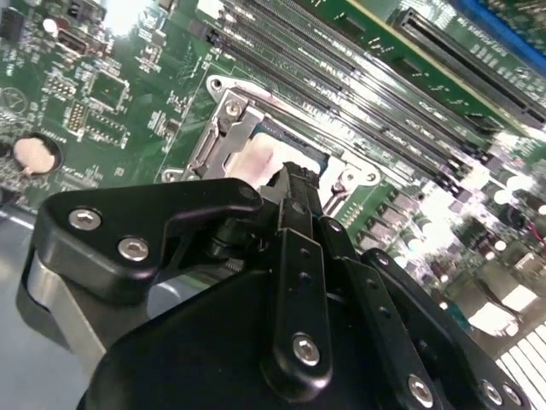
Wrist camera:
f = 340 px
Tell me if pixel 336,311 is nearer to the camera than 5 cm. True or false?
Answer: false
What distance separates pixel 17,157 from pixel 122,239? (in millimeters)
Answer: 148
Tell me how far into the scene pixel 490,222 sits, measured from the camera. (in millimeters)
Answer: 197
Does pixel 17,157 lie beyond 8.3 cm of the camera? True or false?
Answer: true
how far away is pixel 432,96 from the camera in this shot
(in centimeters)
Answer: 16.0
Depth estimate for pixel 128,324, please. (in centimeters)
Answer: 6.6
